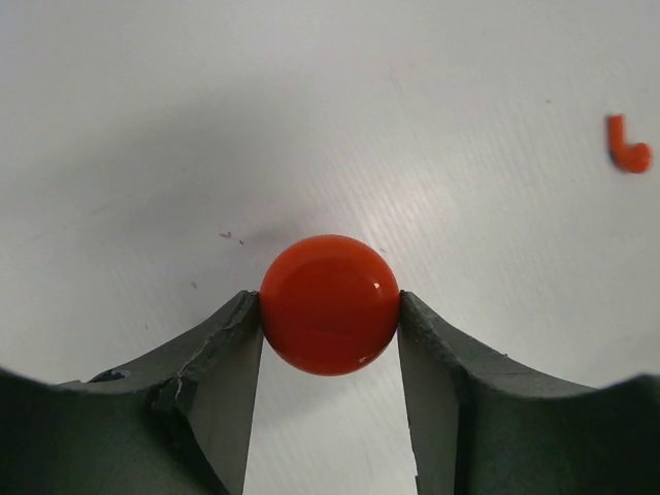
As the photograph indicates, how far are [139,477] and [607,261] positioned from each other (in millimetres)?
234

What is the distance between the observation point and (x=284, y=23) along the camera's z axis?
0.590ft

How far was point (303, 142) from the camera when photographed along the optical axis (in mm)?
187

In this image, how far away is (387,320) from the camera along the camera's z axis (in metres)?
0.134

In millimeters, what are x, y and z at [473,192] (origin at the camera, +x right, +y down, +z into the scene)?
(71, -29, 199)

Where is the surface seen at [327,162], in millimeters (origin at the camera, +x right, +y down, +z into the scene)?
(-1, -42, 189)

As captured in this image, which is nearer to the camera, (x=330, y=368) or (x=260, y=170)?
(x=330, y=368)

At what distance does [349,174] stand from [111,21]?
12.2 cm

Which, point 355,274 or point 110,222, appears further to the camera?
point 110,222

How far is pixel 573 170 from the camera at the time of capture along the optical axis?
0.670ft

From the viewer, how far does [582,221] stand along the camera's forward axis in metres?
0.208

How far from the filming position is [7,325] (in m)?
0.180

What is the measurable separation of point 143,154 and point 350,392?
14.9 centimetres

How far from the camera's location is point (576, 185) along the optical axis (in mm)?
205

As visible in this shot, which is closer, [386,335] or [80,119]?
[386,335]

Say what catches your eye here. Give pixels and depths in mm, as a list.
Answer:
- tiny red earbud [633,159]: 201 mm
- glossy red round case [330,340]: 132 mm

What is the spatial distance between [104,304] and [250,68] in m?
0.126

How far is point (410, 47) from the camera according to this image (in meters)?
0.188
